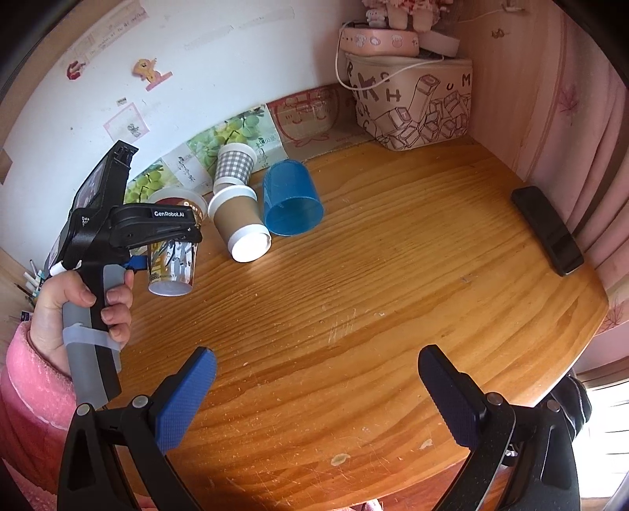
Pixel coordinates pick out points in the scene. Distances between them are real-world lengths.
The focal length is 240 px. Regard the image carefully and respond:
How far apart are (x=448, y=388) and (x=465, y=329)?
170 mm

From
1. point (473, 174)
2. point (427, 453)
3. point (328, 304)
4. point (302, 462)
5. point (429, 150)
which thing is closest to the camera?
point (427, 453)

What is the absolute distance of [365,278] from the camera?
0.866 ft

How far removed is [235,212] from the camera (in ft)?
0.917

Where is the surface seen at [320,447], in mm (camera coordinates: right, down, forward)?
(2, 163, 192)

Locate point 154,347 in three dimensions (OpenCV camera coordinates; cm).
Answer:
(-23.5, 10.1, 28.1)

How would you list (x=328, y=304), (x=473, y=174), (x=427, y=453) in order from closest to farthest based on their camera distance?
1. (x=427, y=453)
2. (x=328, y=304)
3. (x=473, y=174)

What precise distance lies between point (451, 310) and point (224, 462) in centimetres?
29.8

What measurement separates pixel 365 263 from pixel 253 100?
0.338 m

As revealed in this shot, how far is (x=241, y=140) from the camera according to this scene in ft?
1.255

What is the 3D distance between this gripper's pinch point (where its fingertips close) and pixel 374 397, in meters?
0.120

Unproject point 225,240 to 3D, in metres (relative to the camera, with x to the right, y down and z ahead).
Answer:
(-0.113, -0.045, 0.280)

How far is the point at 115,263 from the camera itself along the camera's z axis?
0.147m

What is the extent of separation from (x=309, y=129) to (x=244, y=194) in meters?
0.231

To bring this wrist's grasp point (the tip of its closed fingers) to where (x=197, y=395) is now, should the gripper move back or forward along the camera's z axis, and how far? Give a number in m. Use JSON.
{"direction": "back", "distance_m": 0.043}

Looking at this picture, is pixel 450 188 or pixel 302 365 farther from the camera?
pixel 450 188

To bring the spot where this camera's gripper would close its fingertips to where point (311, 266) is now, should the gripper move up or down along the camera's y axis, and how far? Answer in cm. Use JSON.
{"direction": "up", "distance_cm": 5.0}

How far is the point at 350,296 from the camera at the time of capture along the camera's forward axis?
258 mm

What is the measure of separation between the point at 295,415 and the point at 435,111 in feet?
1.527

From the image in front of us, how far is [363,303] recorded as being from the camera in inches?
9.89

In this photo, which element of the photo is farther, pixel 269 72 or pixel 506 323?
pixel 269 72

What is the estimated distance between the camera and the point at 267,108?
0.344 meters

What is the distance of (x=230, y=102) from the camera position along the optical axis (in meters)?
0.313

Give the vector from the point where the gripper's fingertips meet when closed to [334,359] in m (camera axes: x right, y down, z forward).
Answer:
(0.015, 0.044, 0.102)

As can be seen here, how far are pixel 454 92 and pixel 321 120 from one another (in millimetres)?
257

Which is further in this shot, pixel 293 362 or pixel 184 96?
pixel 184 96

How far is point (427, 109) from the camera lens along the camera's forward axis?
287 millimetres
